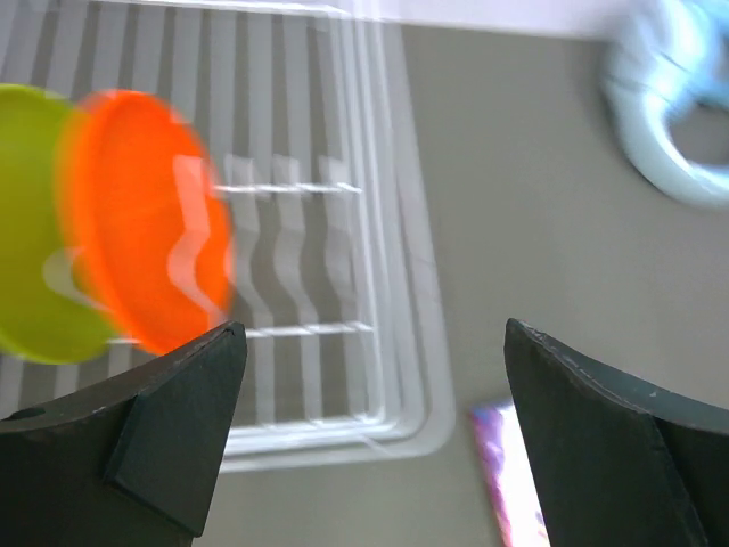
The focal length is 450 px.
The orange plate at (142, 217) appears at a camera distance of 22.6 cm.
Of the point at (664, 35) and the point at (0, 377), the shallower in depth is the point at (0, 377).
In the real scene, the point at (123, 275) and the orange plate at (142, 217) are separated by 3.7 cm, point to point.
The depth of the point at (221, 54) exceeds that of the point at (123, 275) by 19.0 cm.
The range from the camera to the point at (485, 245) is 37.7 cm.
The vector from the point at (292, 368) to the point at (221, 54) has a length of 28.6 cm.
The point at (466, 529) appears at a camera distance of 30.0 cm.
